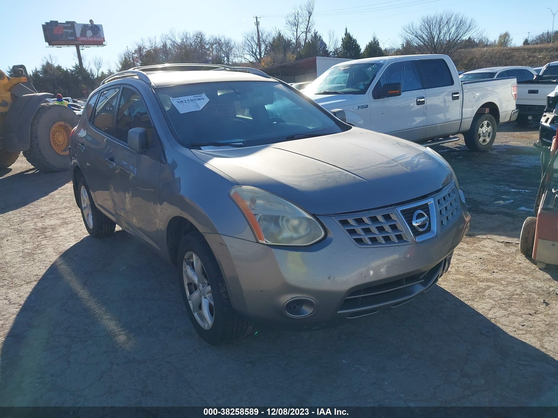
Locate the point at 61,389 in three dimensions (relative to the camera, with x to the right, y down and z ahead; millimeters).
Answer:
(-1301, 1081, 2742)

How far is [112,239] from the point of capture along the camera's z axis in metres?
5.42

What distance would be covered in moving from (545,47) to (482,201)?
6004 cm

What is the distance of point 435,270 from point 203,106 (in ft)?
7.03

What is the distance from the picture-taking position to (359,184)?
8.81 ft

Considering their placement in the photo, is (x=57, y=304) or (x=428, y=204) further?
(x=57, y=304)

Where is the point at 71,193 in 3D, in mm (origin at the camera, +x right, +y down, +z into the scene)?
(-3640, -264, 8039)

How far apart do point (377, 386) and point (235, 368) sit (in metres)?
0.86

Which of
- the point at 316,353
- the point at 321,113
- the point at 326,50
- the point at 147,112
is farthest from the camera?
the point at 326,50

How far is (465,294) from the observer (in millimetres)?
3582

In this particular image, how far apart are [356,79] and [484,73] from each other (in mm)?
9067

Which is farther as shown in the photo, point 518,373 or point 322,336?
point 322,336

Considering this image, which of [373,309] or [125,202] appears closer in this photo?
[373,309]

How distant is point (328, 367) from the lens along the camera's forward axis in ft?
9.22

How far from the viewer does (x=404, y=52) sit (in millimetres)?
55406

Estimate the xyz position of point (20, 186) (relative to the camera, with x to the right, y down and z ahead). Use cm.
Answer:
(-503, -44, 893)

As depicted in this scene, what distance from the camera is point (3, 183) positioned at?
30.5 ft

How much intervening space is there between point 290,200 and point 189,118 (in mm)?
1404

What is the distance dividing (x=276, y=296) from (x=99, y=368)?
4.28ft

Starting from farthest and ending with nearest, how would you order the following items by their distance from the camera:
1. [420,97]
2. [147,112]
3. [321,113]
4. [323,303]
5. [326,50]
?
[326,50]
[420,97]
[321,113]
[147,112]
[323,303]

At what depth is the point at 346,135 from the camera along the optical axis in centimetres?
371

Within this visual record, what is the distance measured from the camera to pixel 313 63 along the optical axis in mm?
25031

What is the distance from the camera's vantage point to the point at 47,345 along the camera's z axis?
10.6ft
